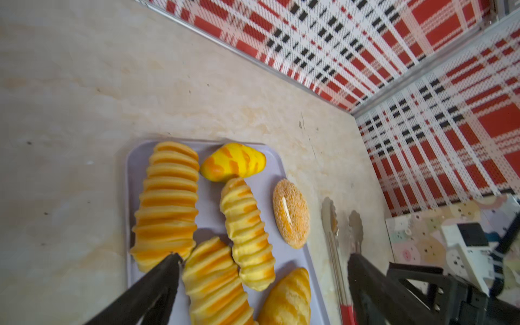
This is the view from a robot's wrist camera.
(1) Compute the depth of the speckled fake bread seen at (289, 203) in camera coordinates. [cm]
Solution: 31.4 cm.
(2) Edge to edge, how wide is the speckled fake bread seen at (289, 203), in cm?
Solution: 5.8 cm.
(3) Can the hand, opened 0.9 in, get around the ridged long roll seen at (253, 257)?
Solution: Nope.
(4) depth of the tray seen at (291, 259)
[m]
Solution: 0.325 m.
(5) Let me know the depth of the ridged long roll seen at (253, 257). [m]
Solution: 0.230 m.
